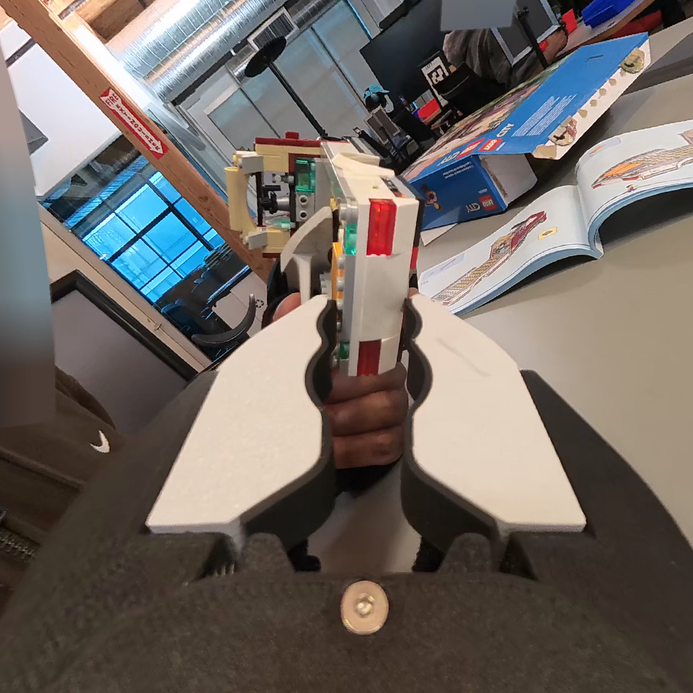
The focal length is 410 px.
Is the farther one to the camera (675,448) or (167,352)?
(167,352)

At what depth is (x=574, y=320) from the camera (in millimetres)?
248

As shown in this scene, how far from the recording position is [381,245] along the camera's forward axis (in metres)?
0.125

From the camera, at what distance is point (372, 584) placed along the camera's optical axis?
5.4 centimetres

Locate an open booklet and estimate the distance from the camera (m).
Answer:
(676, 177), 0.235 m

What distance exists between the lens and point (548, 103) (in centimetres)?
41.0

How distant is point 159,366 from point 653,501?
30.39 inches

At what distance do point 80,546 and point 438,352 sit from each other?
0.249 feet

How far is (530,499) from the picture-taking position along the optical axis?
6.6 cm

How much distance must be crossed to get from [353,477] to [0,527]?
18.3cm

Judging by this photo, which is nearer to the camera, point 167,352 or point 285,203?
point 285,203

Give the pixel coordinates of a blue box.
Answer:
(508,162)

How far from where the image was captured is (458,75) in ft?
6.851

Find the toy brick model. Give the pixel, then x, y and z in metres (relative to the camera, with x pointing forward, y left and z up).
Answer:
[377, 261], at (0.127, -0.010, 0.027)

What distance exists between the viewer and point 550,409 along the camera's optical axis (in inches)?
3.22

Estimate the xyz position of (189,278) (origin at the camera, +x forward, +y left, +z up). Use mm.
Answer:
(4563, 1711, 768)

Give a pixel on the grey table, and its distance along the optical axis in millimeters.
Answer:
[676,418], 164 millimeters

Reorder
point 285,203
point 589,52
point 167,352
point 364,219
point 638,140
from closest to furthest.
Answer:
1. point 364,219
2. point 285,203
3. point 638,140
4. point 589,52
5. point 167,352

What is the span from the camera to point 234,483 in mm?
72

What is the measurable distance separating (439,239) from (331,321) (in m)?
0.457

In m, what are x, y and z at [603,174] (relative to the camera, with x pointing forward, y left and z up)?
(0.285, -0.193, 0.129)
